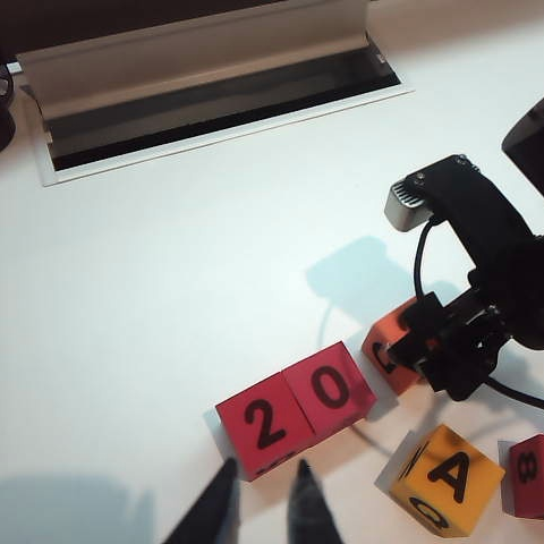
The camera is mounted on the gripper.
The z-distance from the camera to the yellow cube at pixel (447,482) is 13.4 inches.
The red cube at pixel (265,424) is roughly 2.0 inches across.
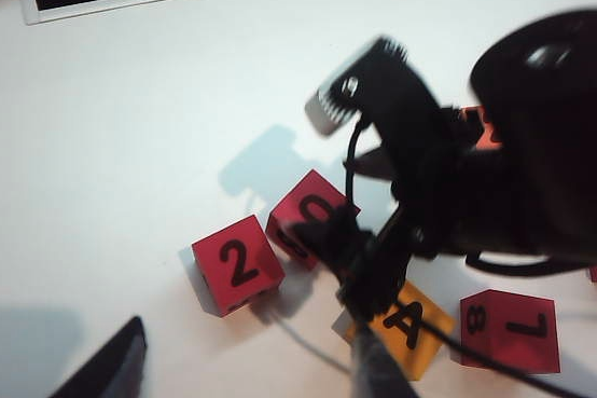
The z-distance from the camera to the yellow block at pixel (392,327) is 13.4 inches.
